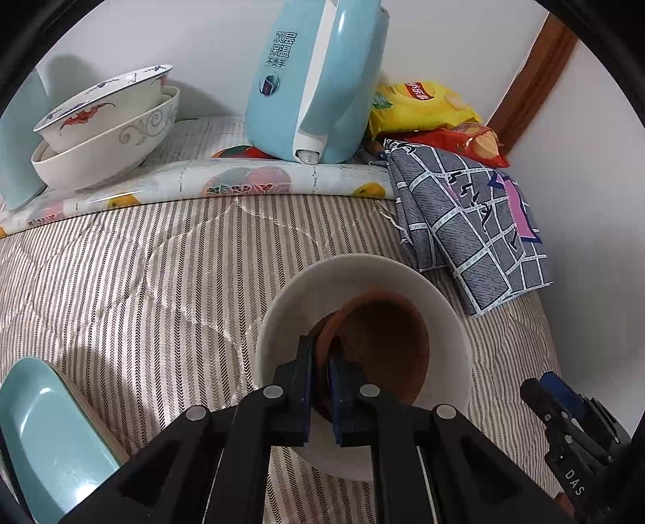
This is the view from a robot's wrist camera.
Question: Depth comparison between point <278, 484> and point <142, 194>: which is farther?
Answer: Point <142, 194>.

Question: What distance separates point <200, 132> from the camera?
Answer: Roughly 256 mm.

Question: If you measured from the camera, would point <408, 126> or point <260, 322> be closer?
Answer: Point <260, 322>.

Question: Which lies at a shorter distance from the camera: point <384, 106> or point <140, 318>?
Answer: Point <140, 318>.

